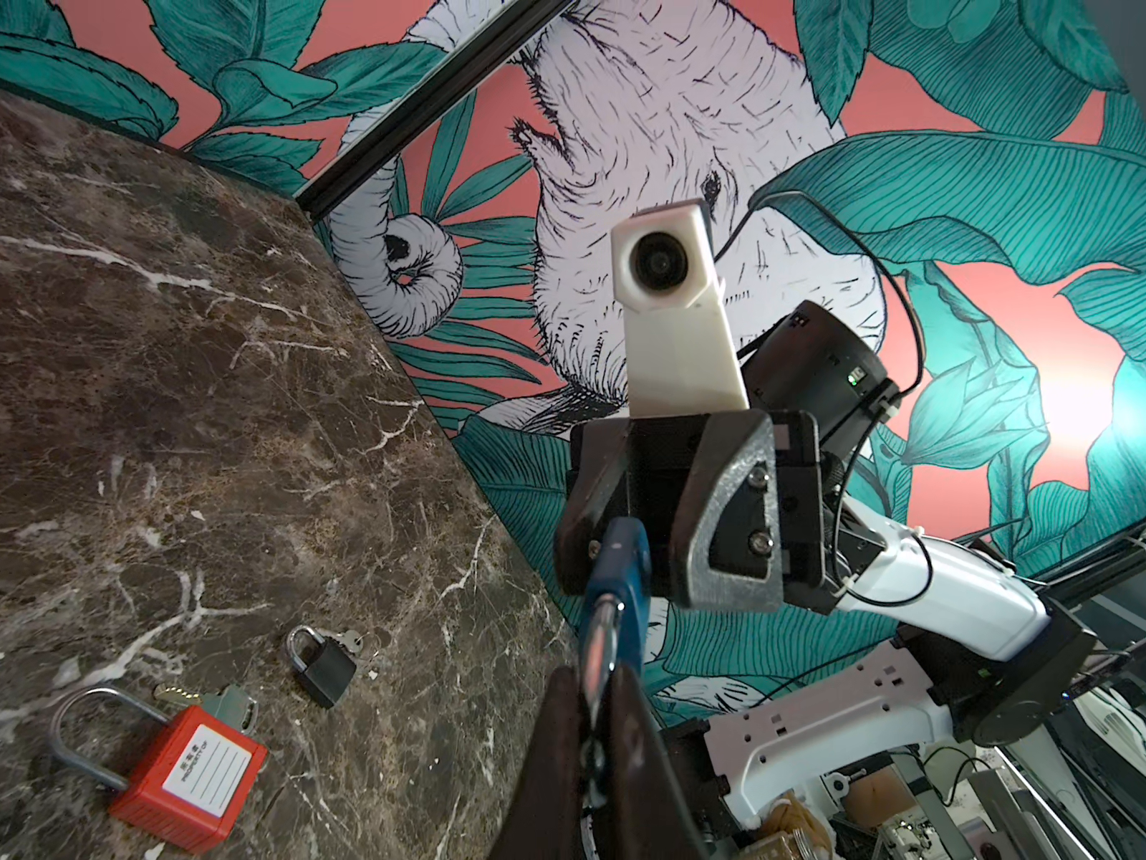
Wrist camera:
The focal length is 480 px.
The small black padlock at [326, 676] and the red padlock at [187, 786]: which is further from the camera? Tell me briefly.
The small black padlock is the farther one.

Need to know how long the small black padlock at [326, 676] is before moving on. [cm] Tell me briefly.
Maybe 5.1 cm.

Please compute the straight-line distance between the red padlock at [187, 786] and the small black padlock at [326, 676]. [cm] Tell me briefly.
Around 9.6 cm, point to point.

